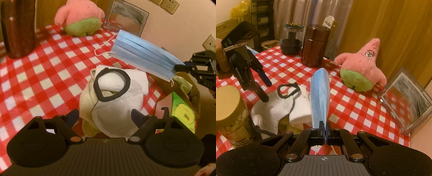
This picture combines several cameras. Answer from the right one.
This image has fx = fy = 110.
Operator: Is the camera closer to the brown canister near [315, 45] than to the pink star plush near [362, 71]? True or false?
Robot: False
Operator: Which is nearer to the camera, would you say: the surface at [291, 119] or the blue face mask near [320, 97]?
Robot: blue face mask near [320, 97]
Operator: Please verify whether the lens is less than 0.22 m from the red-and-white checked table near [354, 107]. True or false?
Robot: False
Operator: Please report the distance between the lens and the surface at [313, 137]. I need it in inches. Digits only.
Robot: 3.4
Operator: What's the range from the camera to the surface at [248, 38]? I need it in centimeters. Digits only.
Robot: 18.4
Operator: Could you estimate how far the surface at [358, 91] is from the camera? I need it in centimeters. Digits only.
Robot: 44.7
